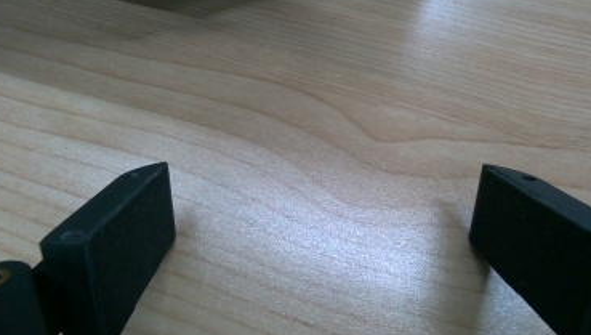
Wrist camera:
### Work out how far pixel x=468, y=210 is from the camera's viewpoint.
A. 12.8 cm B. 42.7 cm C. 23.4 cm
A

### How much more distant from the viewpoint is pixel x=466, y=52 than pixel x=369, y=252?
A. 5.5 cm B. 3.5 cm
A

### How far into the scene is pixel x=237, y=76, counting from the camera?
A. 10.9 cm B. 5.0 cm C. 16.1 cm D. 7.4 cm
C

### How far from the camera would you say pixel x=61, y=82 is?
A. 3.3 cm B. 33.7 cm C. 7.1 cm D. 15.5 cm
D

### Could you estimate how far pixel x=540, y=149 is from the camera?
A. 7.1 cm B. 60.7 cm C. 14.6 cm D. 29.7 cm
C

### What's the depth to pixel x=212, y=193?
A. 4.0 cm B. 12.9 cm C. 7.2 cm D. 23.3 cm
B

